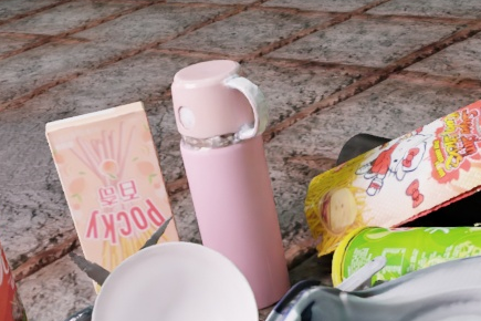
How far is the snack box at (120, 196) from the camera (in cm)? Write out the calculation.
Opposite edges: (64, 118), (110, 271)
True size across the line of sight ≈ 13.9 cm
Size in pixels = sqrt((110 - 64)^2 + (271 - 118)^2) = 160 px
Focal length ≈ 1010 px
Depth = focal length * true size / size in pixels = 1010 * 13.9 / 160 = 87.7 cm
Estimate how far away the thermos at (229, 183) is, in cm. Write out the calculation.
Opposite edges: (218, 59), (259, 308)
True size across the line of sight ≈ 20.2 cm
Size in pixels = sqrt((259 - 218)^2 + (308 - 59)^2) = 252 px
Depth = focal length * true size / size in pixels = 1010 * 20.2 / 252 = 81.0 cm
